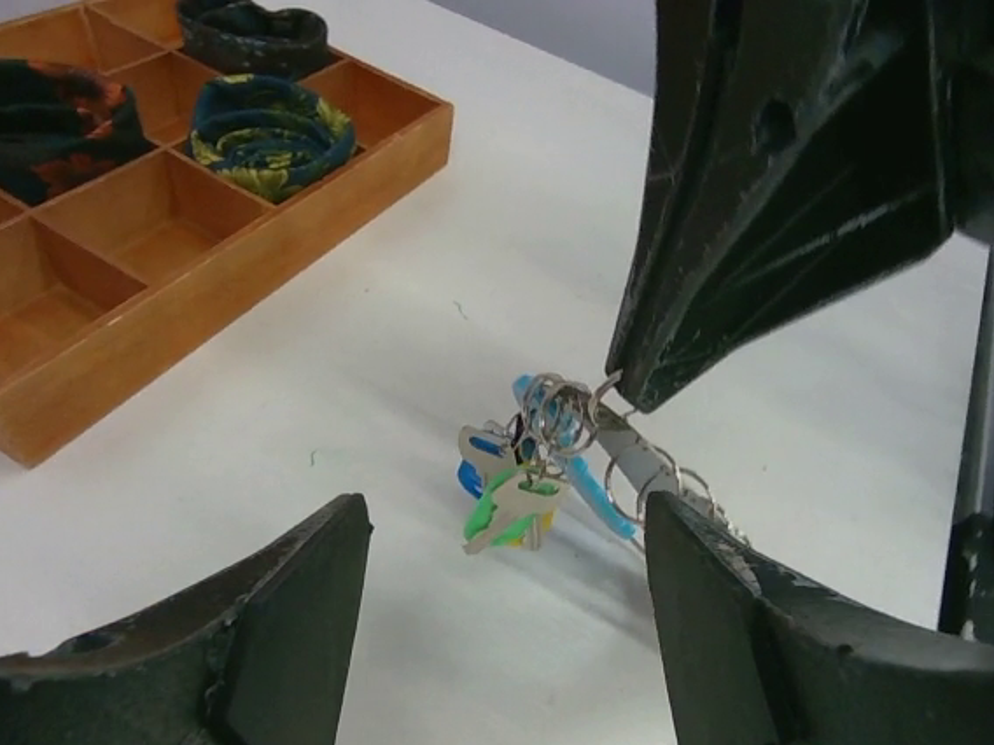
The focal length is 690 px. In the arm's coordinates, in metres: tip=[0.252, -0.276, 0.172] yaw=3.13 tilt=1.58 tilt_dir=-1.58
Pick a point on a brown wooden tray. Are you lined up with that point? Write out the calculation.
Brown wooden tray: at (77, 296)
Where the gripper would land if it went straight down: (453, 726)
Offset right in the image ≈ -0.215 m
Offset up in the image ≈ 0.205 m
Image right, in the arm's axes = (cos(yaw), sin(yaw)) = (cos(3.13), sin(3.13)) = (-1.000, 0.012)
Image up, in the arm's axes = (-sin(yaw), cos(yaw)) = (-0.012, -1.000)
Move = offset right × image right + offset up × image up = -0.215 × (-1.000, 0.012) + 0.205 × (-0.012, -1.000) = (0.213, -0.208) m
Goal = tip + move = (0.252, -0.276) + (0.213, -0.208) = (0.465, -0.484) m
Distance to move = √(0.213² + (-0.208)²) = 0.298 m
Lined up (within 0.02 m)? 0.298 ≥ 0.02, so no
